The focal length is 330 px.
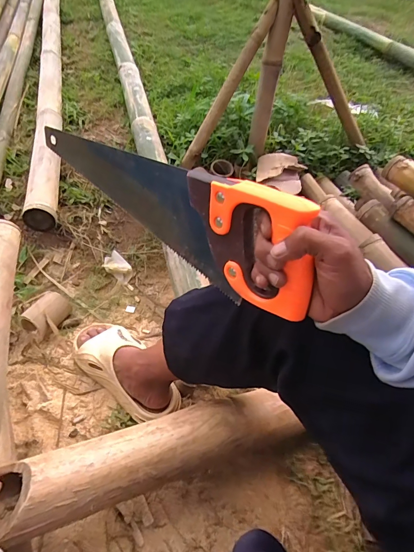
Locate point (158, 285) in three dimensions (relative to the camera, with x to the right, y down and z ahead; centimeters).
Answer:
(-12.5, 2.3, 85.3)

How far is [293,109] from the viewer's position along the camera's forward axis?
3.729 feet

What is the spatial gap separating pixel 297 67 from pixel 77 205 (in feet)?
4.14

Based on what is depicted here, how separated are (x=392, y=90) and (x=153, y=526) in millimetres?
1792

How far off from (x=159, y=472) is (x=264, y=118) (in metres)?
0.94

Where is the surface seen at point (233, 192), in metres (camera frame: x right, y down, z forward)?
(0.024, -0.077, 0.298)

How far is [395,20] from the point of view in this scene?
5.776 ft

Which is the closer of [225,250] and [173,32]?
[225,250]

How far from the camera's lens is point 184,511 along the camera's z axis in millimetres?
566

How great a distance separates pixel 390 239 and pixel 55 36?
5.410 feet

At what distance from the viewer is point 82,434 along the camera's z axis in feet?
2.01

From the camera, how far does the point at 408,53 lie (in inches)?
61.60

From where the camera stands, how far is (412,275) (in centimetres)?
29.6

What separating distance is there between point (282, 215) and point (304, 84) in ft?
4.61

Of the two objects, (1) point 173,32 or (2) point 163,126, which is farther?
(1) point 173,32

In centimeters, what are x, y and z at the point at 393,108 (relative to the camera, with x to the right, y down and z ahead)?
(74.8, -67.7, 128.0)

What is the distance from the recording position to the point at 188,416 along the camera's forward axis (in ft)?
1.75

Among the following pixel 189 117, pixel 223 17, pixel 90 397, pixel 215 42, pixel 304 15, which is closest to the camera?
pixel 90 397

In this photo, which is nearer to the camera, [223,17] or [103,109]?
[103,109]

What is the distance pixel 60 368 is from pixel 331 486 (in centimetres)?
55.9

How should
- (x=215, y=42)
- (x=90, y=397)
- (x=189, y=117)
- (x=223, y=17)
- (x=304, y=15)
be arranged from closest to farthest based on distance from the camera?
(x=90, y=397)
(x=304, y=15)
(x=189, y=117)
(x=215, y=42)
(x=223, y=17)

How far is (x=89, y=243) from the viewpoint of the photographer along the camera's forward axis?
900mm

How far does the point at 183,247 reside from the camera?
39.3cm
